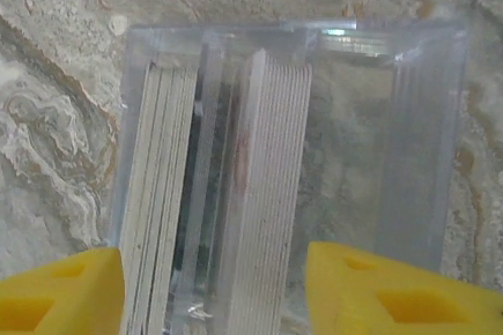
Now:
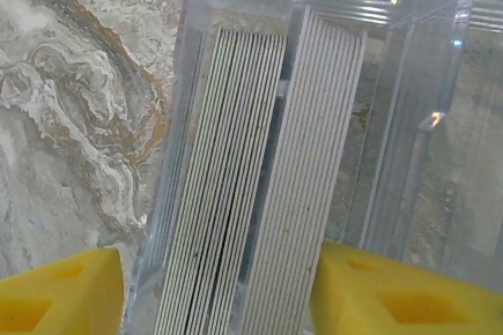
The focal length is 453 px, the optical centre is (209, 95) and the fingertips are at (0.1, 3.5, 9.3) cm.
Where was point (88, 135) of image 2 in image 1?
[56, 169]
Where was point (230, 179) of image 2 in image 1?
[161, 180]
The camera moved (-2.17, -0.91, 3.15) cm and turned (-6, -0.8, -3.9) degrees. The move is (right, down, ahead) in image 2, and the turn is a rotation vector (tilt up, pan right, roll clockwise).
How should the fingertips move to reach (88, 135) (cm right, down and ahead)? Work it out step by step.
Same point in image 1: (56, 169)
Lens distortion: small
Corrected for the turn = (56, 169) rotated by (6, 0.8, 3.9) degrees = (62, 111)
Parallax in x = 62 − 88 = -26 px
Pixels from centre = 62 − 209 = -147 px
Depth = (focal length × move right − pixels from centre × move ahead) / parallax = (453 × (-2.17) − (-147) × 3.15) / (-26) = (-983.01 − (-463.05)) / (-26) = -519.96 / (-26) = 20.0 cm
Right of the camera = (x − centre x) × depth / focal length = (88 − 209) × 20.0 / 453 = -5.3 cm
Down from the camera = (y − centre y) × depth / focal length = (135 − 95) × 20.0 / 453 = 1.8 cm
From the fingertips = (right, down, depth) − fingertips = (-5.3, 1.8, 20.0) − (0.1, 3.5, 9.3) = (-5.4, -1.7, 10.7) cm
Between the fingers? no
